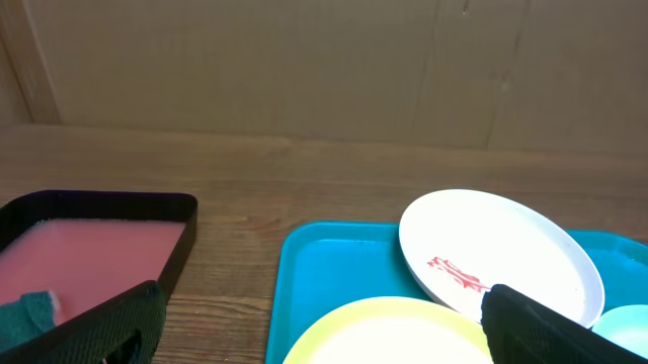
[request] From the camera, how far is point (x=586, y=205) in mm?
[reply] Around 460 mm.
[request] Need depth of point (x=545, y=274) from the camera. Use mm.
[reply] That's 323 mm.
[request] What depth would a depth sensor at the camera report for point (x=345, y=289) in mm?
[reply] The depth is 305 mm.
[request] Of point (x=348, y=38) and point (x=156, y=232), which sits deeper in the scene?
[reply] Farther: point (x=348, y=38)
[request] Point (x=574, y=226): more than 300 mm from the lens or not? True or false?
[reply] True
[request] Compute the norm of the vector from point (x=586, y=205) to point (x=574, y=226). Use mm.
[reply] Approximately 74 mm.
